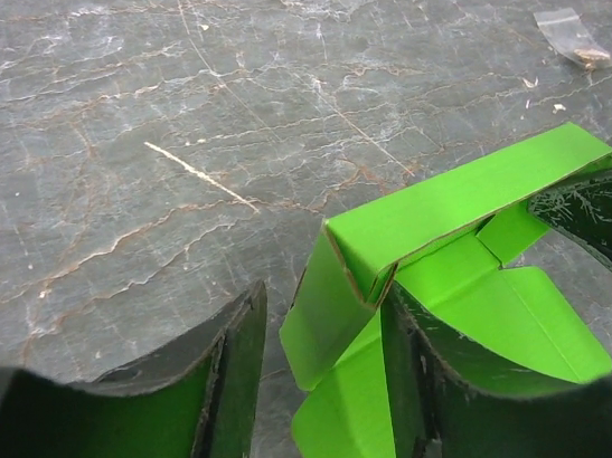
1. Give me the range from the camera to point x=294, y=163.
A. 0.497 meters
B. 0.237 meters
B
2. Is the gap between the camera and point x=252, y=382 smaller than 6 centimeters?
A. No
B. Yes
A
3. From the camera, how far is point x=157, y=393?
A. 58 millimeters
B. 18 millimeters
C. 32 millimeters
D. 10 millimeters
A
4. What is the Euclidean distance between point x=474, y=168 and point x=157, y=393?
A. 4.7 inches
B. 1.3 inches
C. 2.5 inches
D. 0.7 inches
A
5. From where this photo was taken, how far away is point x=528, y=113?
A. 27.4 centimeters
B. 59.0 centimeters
A
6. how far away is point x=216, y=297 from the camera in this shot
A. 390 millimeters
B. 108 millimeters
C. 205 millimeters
C
